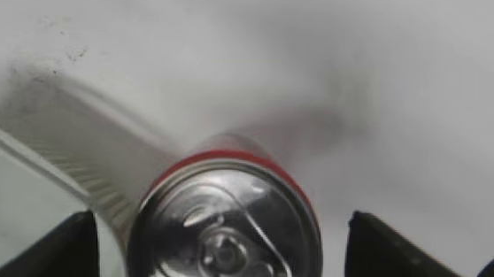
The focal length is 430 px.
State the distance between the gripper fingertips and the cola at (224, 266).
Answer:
1.2 centimeters.
